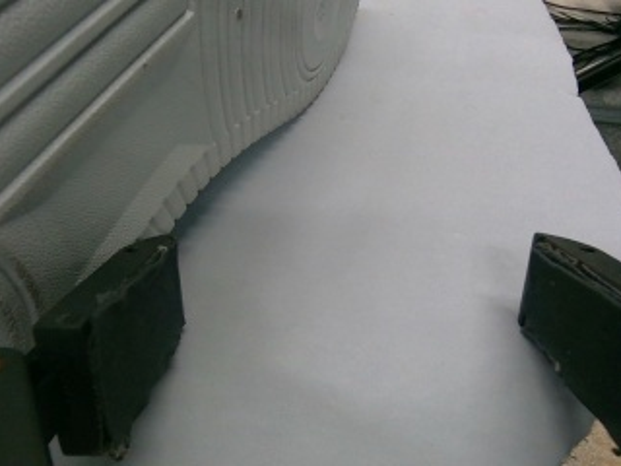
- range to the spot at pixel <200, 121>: 0.10 metres
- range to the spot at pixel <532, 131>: 0.15 metres
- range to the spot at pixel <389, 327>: 0.10 metres
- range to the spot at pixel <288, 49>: 0.13 metres
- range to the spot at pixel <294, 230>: 0.12 metres
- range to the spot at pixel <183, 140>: 0.10 metres
